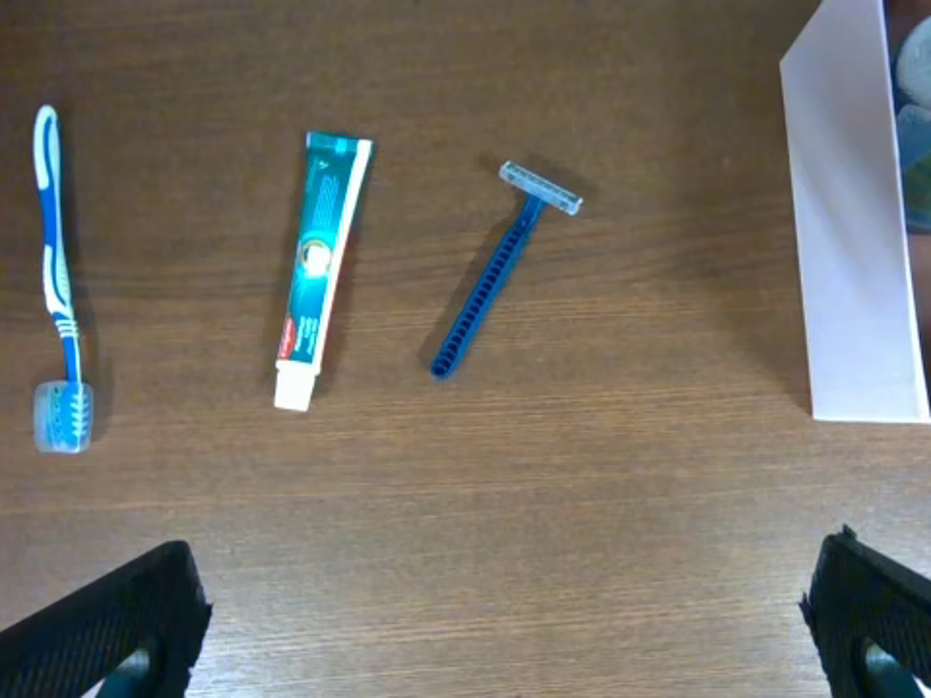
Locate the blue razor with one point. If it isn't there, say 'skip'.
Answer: column 495, row 272
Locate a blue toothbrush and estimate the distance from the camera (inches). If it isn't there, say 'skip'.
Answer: column 59, row 272, 12.9 in
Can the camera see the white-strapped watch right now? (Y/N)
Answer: N.
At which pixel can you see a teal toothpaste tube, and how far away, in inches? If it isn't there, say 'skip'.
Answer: column 321, row 262, 12.4 in
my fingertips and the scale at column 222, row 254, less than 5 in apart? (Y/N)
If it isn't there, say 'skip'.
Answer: skip
